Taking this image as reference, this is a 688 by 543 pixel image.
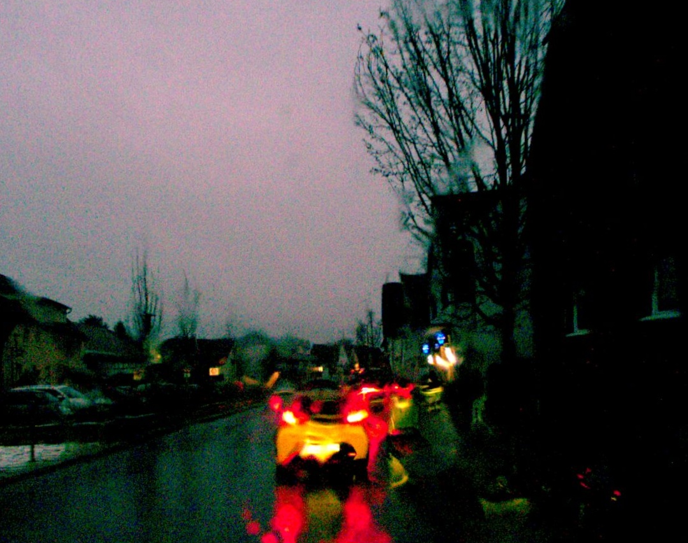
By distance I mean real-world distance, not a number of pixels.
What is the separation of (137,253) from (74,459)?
12.2m

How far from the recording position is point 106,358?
7139 cm

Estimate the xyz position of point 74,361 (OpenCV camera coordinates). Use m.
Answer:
(-24.51, 8.08, 54.23)

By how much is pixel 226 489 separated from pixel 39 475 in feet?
13.0

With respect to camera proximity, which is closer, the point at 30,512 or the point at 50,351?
the point at 30,512

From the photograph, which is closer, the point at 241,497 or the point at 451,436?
the point at 241,497

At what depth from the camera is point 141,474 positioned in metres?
9.84

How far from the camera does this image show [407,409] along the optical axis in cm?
1512

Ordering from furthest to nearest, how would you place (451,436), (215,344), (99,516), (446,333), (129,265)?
(215,344) > (446,333) > (129,265) > (451,436) > (99,516)

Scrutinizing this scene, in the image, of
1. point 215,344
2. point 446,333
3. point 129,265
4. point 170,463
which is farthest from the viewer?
point 215,344

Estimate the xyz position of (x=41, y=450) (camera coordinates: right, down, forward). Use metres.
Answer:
(-7.16, 4.14, 13.74)

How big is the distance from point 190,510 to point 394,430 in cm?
865

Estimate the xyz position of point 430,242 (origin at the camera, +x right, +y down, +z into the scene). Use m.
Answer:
(1.18, -0.36, 8.99)

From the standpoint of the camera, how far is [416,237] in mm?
9377

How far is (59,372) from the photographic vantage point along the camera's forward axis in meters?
48.6

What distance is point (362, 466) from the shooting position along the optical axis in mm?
10262

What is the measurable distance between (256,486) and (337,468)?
1800mm

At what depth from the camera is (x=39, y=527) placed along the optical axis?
250 inches

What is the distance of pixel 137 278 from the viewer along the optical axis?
23453 millimetres

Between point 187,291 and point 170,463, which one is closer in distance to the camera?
point 170,463

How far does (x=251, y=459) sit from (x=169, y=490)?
343cm

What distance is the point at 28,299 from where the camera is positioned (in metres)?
50.1

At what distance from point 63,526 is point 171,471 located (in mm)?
4175
